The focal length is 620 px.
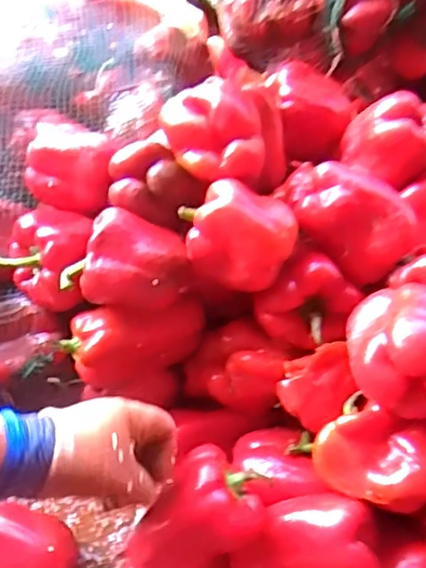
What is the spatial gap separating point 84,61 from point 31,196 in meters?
0.223

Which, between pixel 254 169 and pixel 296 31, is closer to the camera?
pixel 254 169

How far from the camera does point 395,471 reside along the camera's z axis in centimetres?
51.5

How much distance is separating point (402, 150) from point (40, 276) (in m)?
0.386

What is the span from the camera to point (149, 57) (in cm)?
79.8

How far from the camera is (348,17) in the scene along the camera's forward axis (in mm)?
720

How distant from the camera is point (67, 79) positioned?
78.7cm

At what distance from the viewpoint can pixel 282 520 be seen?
0.529 meters

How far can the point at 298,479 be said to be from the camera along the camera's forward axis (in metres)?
0.576

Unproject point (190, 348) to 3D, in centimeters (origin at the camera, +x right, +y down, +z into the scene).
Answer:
(-2.4, 6.9, 66.1)

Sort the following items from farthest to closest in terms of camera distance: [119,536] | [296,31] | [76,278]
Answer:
[296,31]
[119,536]
[76,278]

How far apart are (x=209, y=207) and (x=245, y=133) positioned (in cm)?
8.3

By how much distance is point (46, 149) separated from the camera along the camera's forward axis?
2.130 feet

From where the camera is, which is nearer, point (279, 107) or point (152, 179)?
point (152, 179)

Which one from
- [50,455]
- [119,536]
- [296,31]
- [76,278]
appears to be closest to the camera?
[50,455]

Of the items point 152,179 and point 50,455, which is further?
point 152,179

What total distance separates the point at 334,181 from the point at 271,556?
0.345 m

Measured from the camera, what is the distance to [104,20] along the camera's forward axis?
81.6 cm

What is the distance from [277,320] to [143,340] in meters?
0.136

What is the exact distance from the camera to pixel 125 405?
48.6 centimetres

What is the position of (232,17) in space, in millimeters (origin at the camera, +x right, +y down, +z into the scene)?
(25, -332, 782)

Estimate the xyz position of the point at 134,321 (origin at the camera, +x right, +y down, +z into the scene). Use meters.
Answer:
(-0.078, 0.037, 0.615)

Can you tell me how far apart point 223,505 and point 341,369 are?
0.175m
